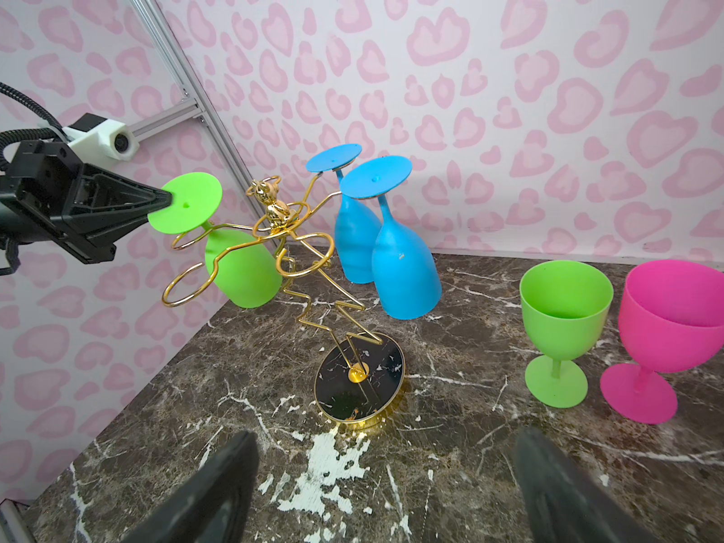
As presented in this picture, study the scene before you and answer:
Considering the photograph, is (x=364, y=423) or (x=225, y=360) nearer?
(x=364, y=423)

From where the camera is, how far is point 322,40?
56.3cm

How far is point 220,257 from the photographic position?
37.2cm

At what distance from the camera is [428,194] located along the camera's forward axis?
0.646m

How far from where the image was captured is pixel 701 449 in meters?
0.295

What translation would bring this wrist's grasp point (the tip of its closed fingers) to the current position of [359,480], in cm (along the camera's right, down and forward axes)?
(-0.7, 20.5, 30.3)

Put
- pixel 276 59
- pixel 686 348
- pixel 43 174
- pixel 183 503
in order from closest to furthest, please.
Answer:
pixel 183 503
pixel 686 348
pixel 43 174
pixel 276 59

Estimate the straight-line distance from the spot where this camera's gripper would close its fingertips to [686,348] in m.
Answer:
0.317

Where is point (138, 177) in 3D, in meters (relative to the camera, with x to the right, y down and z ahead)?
(-0.491, -0.194, 0.711)

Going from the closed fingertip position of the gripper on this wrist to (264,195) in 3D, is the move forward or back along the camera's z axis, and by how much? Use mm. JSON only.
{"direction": "forward", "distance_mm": 220}

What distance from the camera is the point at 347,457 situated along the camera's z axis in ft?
1.393

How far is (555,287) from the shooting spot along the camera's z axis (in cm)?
34.2

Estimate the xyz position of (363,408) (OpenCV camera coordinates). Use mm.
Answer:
(3, 188, 445)

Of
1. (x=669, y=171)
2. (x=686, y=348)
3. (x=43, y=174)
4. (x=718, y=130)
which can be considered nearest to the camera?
(x=686, y=348)

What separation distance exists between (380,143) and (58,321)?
70.9 cm

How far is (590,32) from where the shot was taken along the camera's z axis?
378 mm

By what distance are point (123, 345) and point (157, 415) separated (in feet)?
0.663

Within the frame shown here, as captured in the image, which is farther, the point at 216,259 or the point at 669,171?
the point at 669,171

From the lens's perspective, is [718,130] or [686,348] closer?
[686,348]

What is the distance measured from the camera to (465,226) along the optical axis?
2.121ft

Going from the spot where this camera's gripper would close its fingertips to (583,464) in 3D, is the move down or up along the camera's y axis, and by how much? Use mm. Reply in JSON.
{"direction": "down", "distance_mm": 153}

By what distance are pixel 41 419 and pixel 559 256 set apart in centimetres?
103.2

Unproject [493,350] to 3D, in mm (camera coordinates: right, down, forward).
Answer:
(208, 116, 462)

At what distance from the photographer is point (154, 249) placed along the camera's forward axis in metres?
0.750

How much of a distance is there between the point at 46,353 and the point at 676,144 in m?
1.106

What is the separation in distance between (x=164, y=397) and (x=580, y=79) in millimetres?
893

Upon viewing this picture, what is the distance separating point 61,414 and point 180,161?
0.552 m
